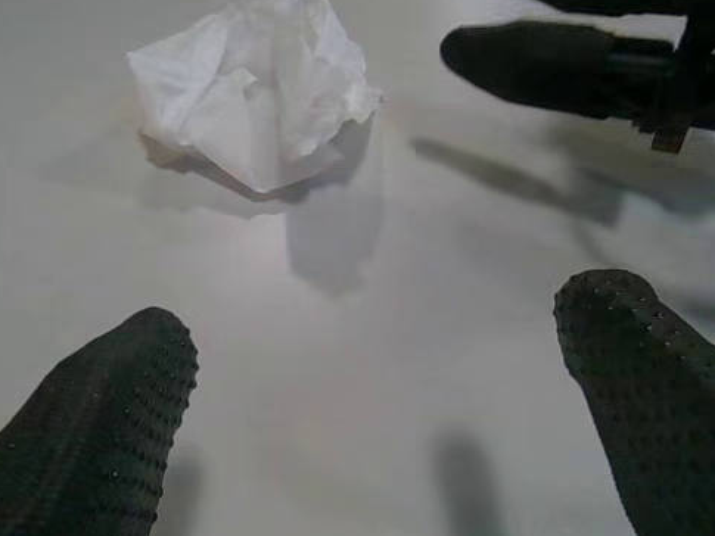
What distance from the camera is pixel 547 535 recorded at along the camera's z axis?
0.145 metres

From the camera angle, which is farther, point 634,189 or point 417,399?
point 634,189

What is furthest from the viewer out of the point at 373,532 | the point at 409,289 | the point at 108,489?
the point at 409,289

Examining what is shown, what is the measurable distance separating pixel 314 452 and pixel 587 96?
0.144 m

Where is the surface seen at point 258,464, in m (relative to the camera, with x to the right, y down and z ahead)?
(-0.025, 0.050, 0.150)

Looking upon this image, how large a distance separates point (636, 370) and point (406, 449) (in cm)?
8.5

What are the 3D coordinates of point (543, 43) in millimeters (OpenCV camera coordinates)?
(61, -73, 201)

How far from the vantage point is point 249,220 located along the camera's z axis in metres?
0.210

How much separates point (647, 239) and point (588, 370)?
13.5cm

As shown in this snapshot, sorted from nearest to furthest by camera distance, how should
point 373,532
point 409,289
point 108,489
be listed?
1. point 108,489
2. point 373,532
3. point 409,289

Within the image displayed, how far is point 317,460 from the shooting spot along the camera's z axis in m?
0.151

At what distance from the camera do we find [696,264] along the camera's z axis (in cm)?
20.5

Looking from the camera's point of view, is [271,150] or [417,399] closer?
[417,399]

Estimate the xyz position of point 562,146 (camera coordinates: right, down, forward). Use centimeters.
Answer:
(8.1, -4.8, 24.2)

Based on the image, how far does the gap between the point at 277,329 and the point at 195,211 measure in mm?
61

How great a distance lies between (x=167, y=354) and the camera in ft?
0.286

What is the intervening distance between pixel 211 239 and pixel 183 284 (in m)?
0.022

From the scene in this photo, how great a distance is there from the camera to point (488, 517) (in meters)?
0.146

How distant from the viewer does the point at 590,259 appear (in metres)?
0.203

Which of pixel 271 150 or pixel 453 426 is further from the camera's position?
pixel 271 150

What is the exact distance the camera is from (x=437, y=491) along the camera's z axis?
5.84 inches

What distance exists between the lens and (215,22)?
0.232m

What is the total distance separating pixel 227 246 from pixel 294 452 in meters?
0.078
